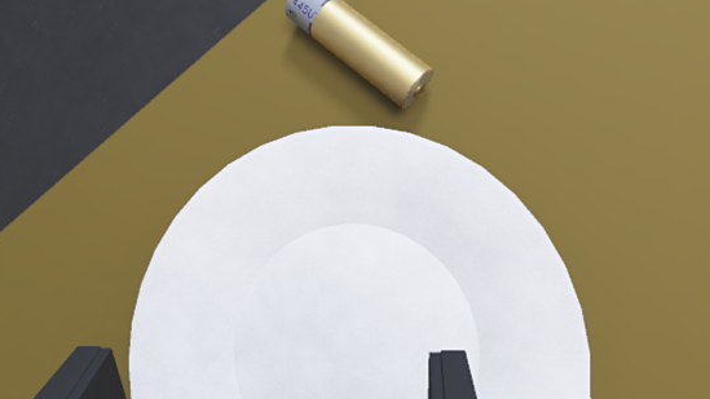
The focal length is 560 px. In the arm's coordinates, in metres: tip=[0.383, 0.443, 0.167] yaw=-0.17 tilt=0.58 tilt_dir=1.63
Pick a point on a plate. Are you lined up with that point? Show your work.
Plate: pixel (351, 314)
Spot straight below the gripper: (390, 304)
Offset right in the image ≈ -0.017 m
Offset up in the image ≈ -0.005 m
Image right, in the arm's axes = (cos(yaw), sin(yaw)) = (cos(-0.17), sin(-0.17)) = (0.986, -0.169)
Image up, in the arm's axes = (-sin(yaw), cos(yaw)) = (0.169, 0.986)
Move = offset right × image right + offset up × image up = -0.017 × (0.986, -0.169) + (-0.005) × (0.169, 0.986) = (-0.018, -0.002) m
Target = tip + move = (0.383, 0.443) + (-0.018, -0.002) = (0.365, 0.441) m
Length of the move = √((-0.018)² + (-0.002)²) = 0.018 m
Lined up (within 0.02 m)? 0.018 < 0.02, so yes
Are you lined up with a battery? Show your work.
Battery: pixel (358, 43)
Spot straight below the gripper: (390, 304)
Offset right in the image ≈ -0.011 m
Offset up in the image ≈ 0.110 m
Image right, in the arm's axes = (cos(yaw), sin(yaw)) = (cos(-0.17), sin(-0.17)) = (0.986, -0.169)
Image up, in the arm's axes = (-sin(yaw), cos(yaw)) = (0.169, 0.986)
Move = offset right × image right + offset up × image up = -0.011 × (0.986, -0.169) + 0.110 × (0.169, 0.986) = (0.008, 0.110) m
Target = tip + move = (0.383, 0.443) + (0.008, 0.110) = (0.391, 0.553) m
Length of the move = √(0.008² + 0.110²) = 0.110 m
Lined up (within 0.02 m)? 0.110 ≥ 0.02, so no
